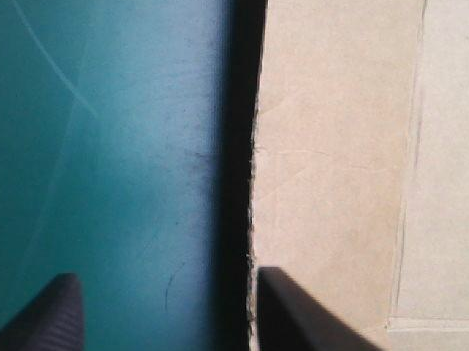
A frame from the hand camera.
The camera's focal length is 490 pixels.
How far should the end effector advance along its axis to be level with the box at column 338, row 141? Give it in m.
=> It's 0.14 meters.
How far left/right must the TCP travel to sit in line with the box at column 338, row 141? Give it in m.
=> About 0.09 meters right.
